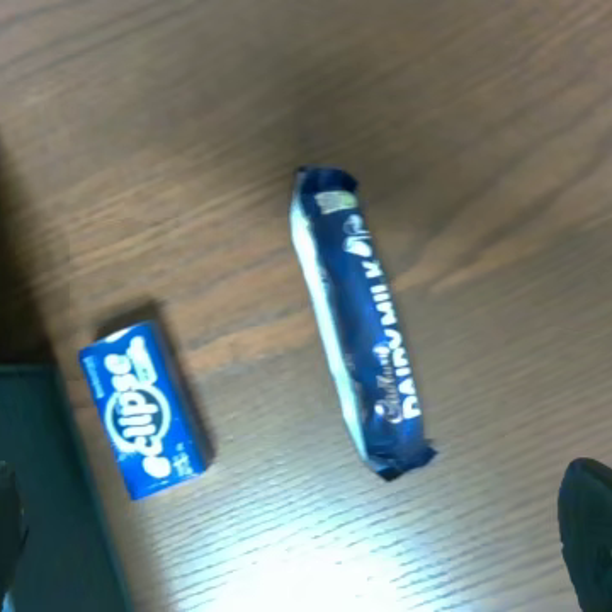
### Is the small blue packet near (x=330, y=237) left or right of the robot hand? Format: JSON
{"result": "right"}

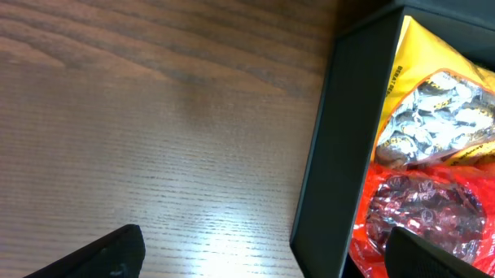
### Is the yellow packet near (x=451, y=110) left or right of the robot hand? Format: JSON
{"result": "right"}

